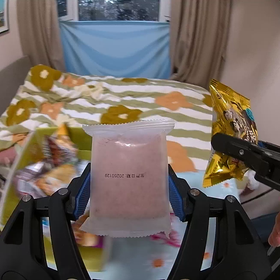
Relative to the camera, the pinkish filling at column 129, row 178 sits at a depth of 10.2 centimetres.
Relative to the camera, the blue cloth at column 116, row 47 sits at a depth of 111.6 centimetres.
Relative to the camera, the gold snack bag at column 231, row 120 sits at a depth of 11.0 centimetres.
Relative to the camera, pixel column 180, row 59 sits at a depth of 102.0 centimetres.
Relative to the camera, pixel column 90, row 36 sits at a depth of 97.9 centimetres.
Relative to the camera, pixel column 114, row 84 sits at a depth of 100.5 centimetres.
